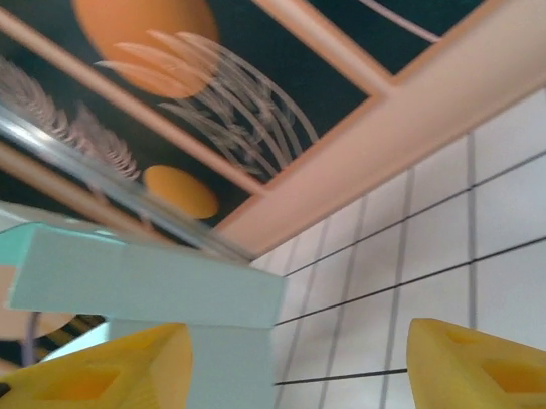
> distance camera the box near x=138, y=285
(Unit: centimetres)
22.1 cm from the camera.
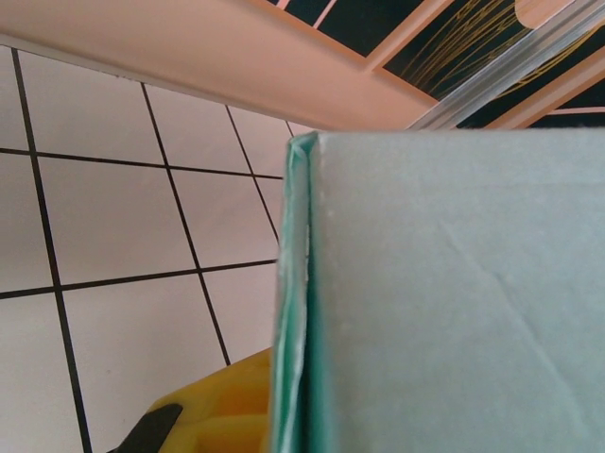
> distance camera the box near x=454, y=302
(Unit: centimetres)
6.4 cm from the camera.
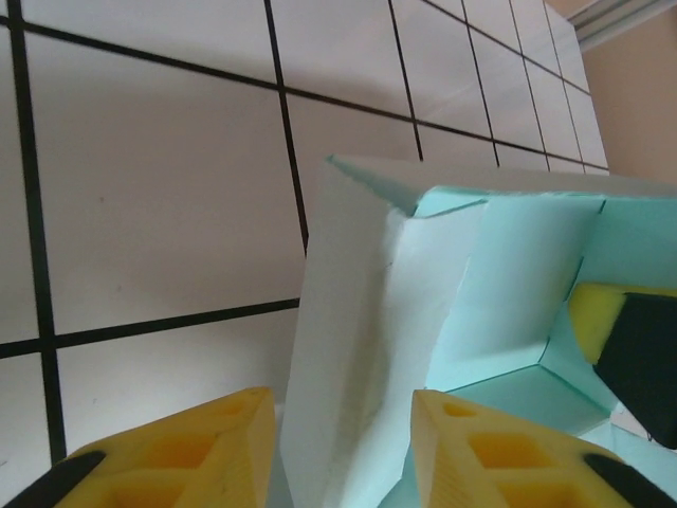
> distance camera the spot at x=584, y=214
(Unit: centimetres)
18.3 cm from the camera.
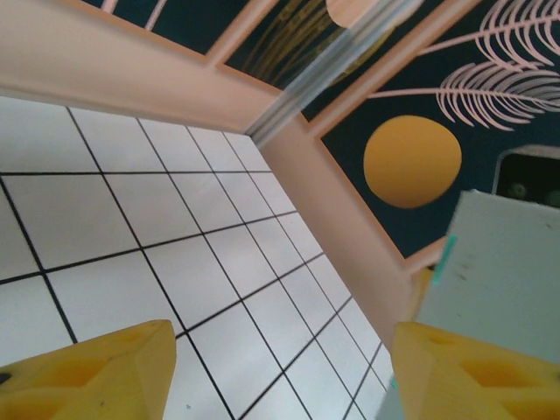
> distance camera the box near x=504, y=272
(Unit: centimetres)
12.3 cm from the camera.
